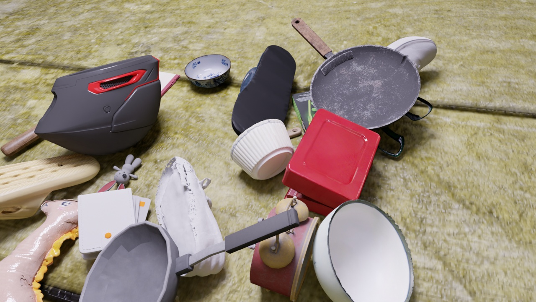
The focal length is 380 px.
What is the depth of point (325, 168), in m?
0.60
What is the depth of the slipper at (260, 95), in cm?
83.8
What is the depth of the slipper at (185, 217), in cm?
63.7
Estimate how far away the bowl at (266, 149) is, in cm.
69.3
